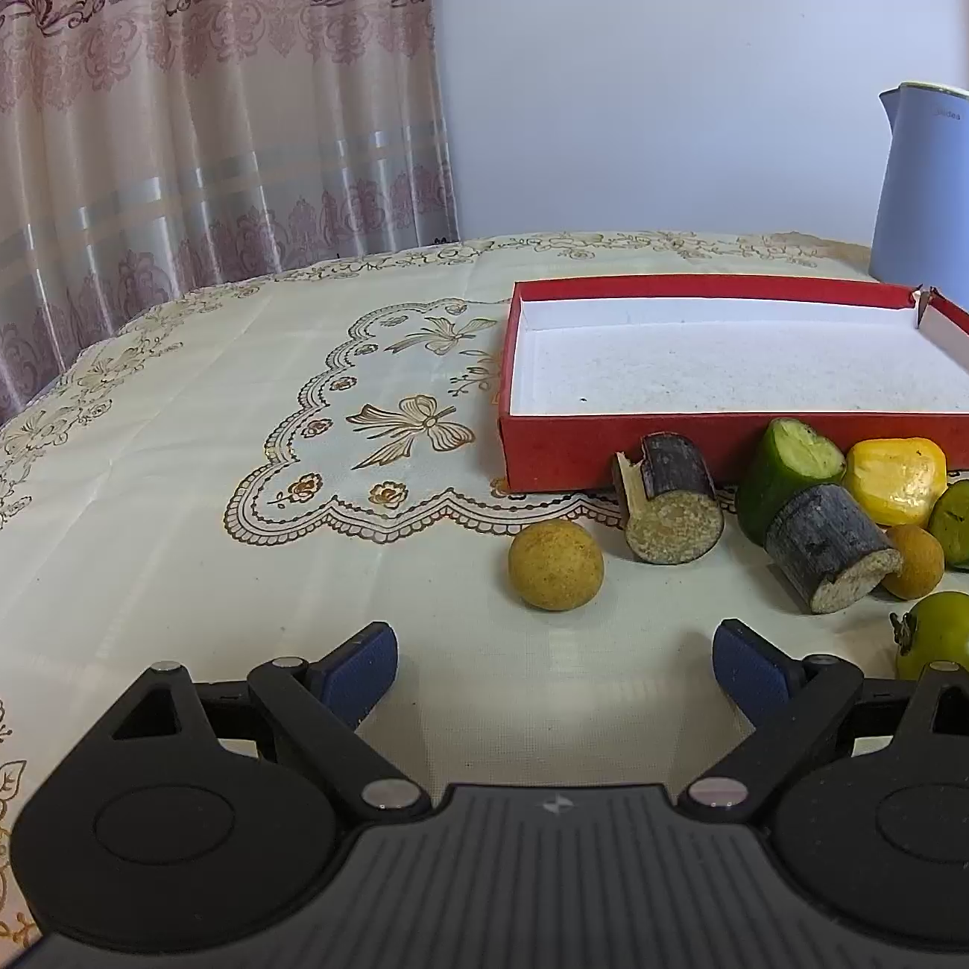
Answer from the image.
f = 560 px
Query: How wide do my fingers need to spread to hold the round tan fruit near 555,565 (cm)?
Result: 2.9 cm.
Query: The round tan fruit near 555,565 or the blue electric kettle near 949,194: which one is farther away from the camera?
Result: The blue electric kettle.
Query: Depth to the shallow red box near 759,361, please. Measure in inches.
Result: 12.2 in.
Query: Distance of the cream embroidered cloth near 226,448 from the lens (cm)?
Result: 26.8 cm.
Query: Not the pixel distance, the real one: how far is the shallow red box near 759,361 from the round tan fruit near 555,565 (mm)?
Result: 214 mm.
